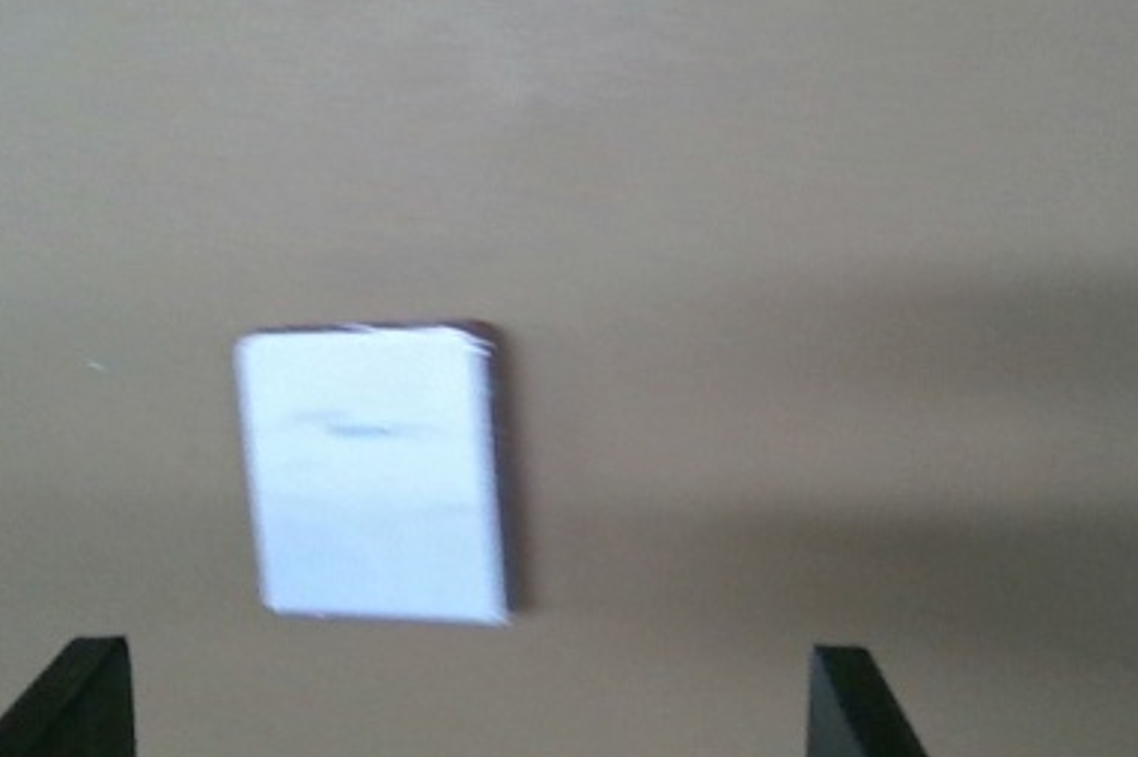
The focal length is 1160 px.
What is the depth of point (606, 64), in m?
0.316
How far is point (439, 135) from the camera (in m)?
0.329
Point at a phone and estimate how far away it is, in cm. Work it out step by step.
Position in the image: (373, 475)
Opposite edges: (368, 327), (389, 618)
Apparent size = √((389 - 368)² + (618 - 327)²) = 292 px
Physical size ≈ 8.3 cm
Distance = focal length · physical size / apparent size = 1160 · 8.3 / 292 = 33.0 cm
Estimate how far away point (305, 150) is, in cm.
33.8
